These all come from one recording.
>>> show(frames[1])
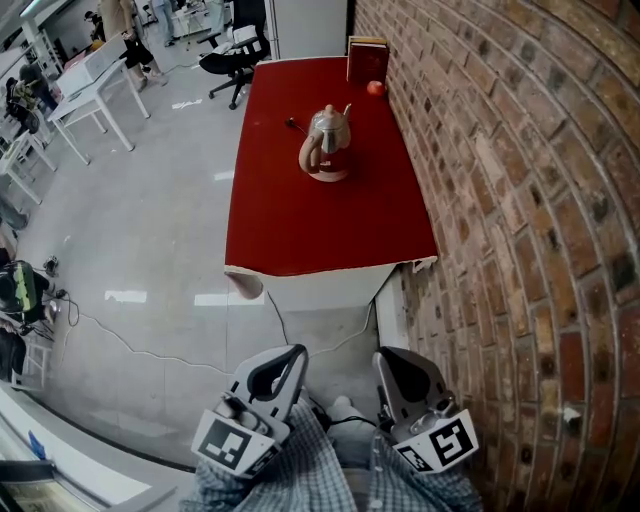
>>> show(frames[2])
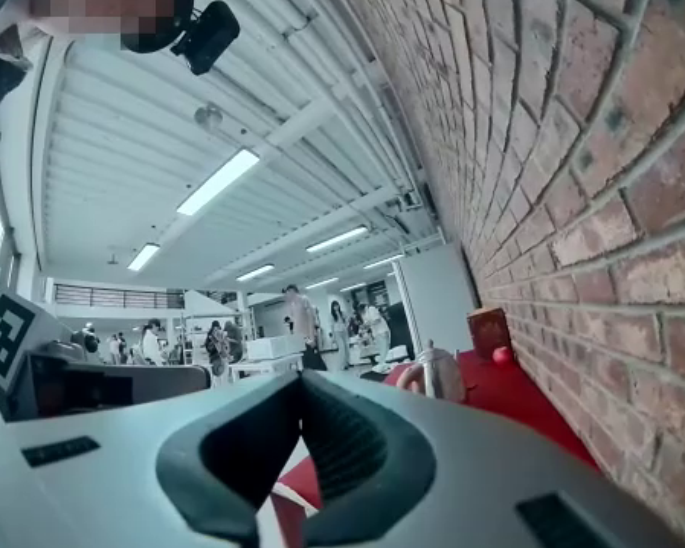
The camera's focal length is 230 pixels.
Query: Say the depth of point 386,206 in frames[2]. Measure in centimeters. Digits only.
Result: 397
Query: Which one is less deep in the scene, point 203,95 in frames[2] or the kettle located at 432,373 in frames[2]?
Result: kettle located at 432,373 in frames[2]
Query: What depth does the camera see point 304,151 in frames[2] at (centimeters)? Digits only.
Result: 230
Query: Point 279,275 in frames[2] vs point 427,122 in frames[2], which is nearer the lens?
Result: point 427,122 in frames[2]
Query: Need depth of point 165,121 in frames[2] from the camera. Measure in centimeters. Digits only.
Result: 136
